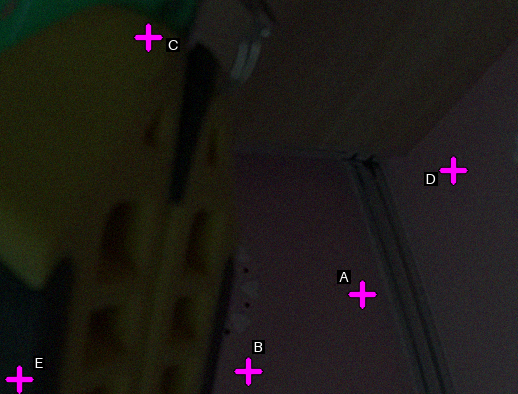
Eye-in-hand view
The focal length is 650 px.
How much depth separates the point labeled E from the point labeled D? 29.0 inches.
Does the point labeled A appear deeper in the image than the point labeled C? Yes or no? Yes.
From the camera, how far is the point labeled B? 27.8 inches.
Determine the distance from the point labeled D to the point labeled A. 7.8 inches.
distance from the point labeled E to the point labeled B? 26.4 inches.
